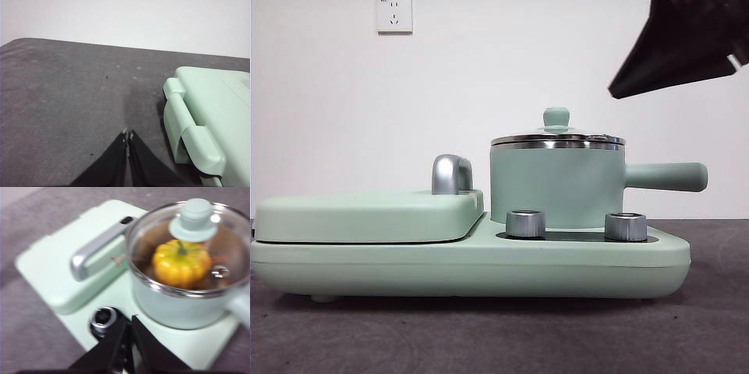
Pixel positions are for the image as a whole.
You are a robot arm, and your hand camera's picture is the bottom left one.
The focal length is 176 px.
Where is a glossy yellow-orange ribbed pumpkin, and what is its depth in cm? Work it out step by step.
Location: (181, 265)
Edges: (152, 259), (210, 269)
Apparent size = √((210 - 152)² + (269 - 259)²) = 59 px
Actual size ≈ 8.3 cm
Distance = focal length × actual size / apparent size = 176 × 8.3 / 59 = 24.8 cm
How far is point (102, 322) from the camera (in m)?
0.237
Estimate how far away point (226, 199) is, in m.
0.503
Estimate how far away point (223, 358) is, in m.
0.258
